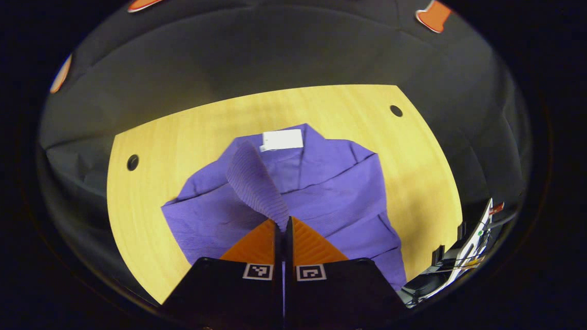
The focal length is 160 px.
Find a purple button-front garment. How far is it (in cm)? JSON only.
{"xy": [326, 174], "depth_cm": 35.7}
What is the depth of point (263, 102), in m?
0.455
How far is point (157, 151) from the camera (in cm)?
38.2
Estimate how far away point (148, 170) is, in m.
0.355
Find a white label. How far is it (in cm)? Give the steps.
Pixel: (280, 139)
Endpoints: (262, 141), (302, 137)
Size in pixels = √((302 - 262)² + (141 - 137)²) = 40 px
Actual size ≈ 9.6 cm
Depth = focal length · actual size / size in pixels = 160 · 9.6 / 40 = 38.4 cm
